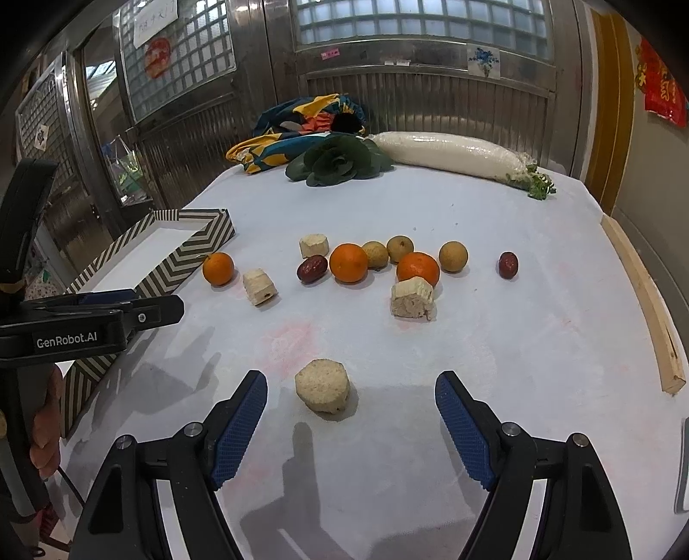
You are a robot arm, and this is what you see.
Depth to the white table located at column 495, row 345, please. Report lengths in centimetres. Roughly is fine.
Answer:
Approximately 17 centimetres.
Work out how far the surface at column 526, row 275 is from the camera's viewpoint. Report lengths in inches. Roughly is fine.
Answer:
8 inches from the camera.
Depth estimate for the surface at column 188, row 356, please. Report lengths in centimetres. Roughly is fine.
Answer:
Maybe 19 centimetres.
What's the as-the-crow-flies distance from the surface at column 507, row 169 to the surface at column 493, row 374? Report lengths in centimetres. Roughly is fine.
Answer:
They're about 37 centimetres apart.
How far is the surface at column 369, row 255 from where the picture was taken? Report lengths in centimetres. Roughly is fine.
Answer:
The camera is 22 centimetres from the surface at column 369, row 255.
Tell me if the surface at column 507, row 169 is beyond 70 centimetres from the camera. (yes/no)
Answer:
no
